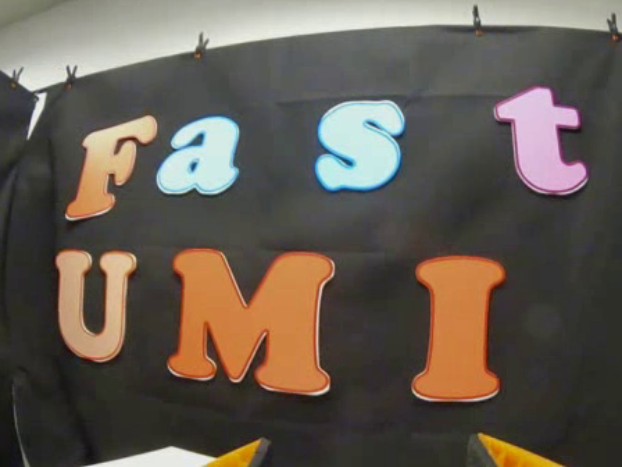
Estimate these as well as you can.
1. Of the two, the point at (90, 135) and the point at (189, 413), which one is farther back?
the point at (90, 135)
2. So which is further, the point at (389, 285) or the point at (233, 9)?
the point at (233, 9)
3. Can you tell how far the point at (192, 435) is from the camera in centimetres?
around 80.6cm
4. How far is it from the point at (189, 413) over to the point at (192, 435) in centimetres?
around 5.6cm
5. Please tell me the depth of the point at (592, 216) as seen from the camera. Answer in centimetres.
around 71.4cm
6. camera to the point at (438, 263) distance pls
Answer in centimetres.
around 77.4cm
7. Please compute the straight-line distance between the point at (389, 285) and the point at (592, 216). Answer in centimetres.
around 42.4cm
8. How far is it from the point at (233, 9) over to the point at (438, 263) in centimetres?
around 157.0cm
